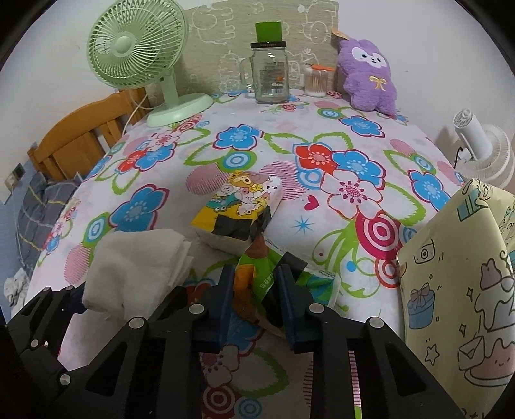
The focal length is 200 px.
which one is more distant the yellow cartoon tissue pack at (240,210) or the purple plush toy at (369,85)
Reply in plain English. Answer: From the camera's viewpoint, the farther of the yellow cartoon tissue pack at (240,210) and the purple plush toy at (369,85) is the purple plush toy.
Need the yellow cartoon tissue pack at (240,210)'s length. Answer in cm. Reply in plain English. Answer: The maximum extent of the yellow cartoon tissue pack at (240,210) is roughly 8.1 cm.
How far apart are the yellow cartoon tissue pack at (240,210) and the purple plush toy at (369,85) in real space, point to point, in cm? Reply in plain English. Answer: A straight line from the yellow cartoon tissue pack at (240,210) to the purple plush toy at (369,85) would be 39.8 cm long.
